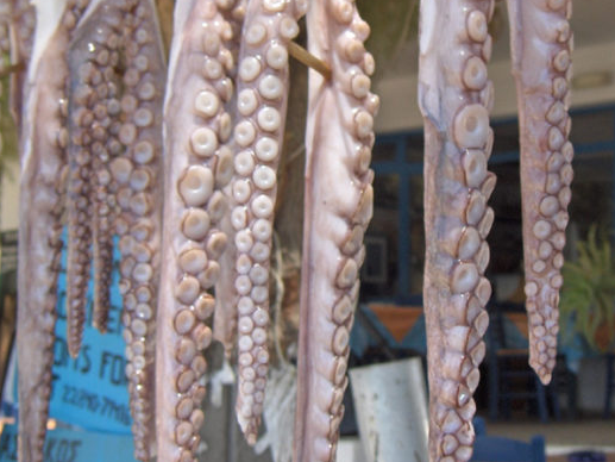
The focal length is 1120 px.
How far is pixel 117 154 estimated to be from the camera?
2.46 meters

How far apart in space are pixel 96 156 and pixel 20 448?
2.14ft

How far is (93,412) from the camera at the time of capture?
3558mm

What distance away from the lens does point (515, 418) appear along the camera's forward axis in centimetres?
895

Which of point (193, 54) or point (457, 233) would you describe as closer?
point (457, 233)

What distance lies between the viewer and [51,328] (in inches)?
94.7

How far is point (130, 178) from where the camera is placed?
2402mm

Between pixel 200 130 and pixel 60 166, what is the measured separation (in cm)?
57

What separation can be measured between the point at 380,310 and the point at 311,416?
22.6ft

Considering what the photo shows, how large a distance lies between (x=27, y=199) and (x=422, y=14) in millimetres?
1085

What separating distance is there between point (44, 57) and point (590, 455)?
9.19 feet

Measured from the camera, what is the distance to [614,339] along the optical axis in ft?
25.7

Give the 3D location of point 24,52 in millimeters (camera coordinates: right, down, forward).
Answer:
(-687, -433, 2741)

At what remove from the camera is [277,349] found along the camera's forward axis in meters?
3.34

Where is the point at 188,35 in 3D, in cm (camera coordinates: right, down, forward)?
(-21, -35, 201)

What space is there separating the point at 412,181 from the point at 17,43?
8302 mm

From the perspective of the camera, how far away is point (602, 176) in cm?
956

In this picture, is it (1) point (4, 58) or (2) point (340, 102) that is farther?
(1) point (4, 58)

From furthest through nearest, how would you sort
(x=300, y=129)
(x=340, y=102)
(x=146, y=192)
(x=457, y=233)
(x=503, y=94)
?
(x=503, y=94) > (x=300, y=129) > (x=146, y=192) > (x=340, y=102) > (x=457, y=233)

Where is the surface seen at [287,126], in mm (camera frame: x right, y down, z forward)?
(-62, -322, 3450)

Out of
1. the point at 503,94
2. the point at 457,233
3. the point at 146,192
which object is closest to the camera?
the point at 457,233

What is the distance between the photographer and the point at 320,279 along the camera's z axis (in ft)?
6.08

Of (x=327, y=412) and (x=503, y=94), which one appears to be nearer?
(x=327, y=412)
